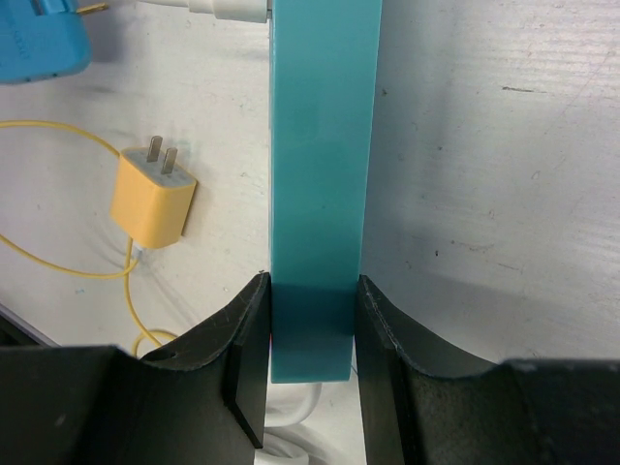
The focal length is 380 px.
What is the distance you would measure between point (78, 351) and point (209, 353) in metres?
0.042

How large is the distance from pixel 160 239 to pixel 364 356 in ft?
0.488

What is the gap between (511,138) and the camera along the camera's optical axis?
131 millimetres

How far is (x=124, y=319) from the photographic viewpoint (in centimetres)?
29.7

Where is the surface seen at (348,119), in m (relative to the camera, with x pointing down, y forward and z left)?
(-0.036, 0.116, -0.009)

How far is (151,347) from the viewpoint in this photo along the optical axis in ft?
0.943

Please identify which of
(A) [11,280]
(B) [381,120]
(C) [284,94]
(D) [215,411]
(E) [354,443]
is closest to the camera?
(D) [215,411]

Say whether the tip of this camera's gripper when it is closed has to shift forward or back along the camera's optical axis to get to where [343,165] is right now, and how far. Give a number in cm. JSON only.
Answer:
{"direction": "back", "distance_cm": 2.9}

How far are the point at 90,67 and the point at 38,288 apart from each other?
9.59 inches

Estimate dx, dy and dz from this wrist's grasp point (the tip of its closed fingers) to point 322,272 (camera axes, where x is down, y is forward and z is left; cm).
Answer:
(-0.6, -1.8, -0.3)

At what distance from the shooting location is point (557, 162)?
0.411ft

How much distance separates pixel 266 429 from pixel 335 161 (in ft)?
0.634

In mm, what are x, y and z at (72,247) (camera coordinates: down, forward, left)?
(7, 312, 203)

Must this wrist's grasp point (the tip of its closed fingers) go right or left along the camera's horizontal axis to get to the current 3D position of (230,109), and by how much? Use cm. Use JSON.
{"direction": "left", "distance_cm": 4.2}

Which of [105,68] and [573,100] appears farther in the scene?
[105,68]

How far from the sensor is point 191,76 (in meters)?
0.197

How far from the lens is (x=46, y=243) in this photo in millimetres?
335

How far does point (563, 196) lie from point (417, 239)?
0.176 ft

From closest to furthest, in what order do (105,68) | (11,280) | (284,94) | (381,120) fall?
(284,94), (381,120), (105,68), (11,280)

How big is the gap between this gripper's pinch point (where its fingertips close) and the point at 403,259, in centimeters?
4.1

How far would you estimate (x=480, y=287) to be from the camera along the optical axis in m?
0.149

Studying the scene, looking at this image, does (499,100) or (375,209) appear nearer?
(499,100)

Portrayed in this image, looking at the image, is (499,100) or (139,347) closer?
(499,100)

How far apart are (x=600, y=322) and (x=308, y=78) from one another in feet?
0.419

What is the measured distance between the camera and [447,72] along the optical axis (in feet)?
0.444

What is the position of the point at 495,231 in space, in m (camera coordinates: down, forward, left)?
(-0.003, 0.141, -0.066)

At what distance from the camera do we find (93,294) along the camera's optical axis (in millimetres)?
313
